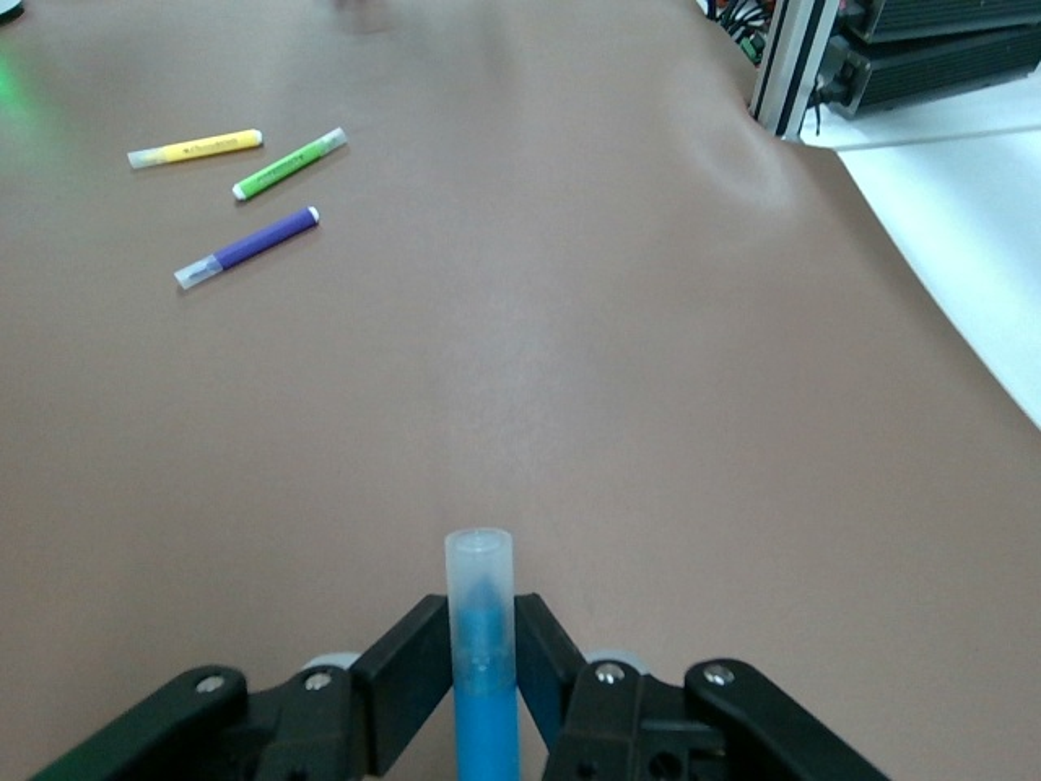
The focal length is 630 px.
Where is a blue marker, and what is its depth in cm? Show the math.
Position in the image: (304, 218)
Endpoints: (179, 281), (317, 212)
Apparent size = √((317 − 179)² + (281 − 212)²) = 154 px
Real size ≈ 13.0 cm
Distance from the camera = focal length × real size / apparent size = 630 × 13.0 / 154 = 53.2 cm
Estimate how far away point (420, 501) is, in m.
0.391
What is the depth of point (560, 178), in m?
0.598
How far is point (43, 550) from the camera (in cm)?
38.0
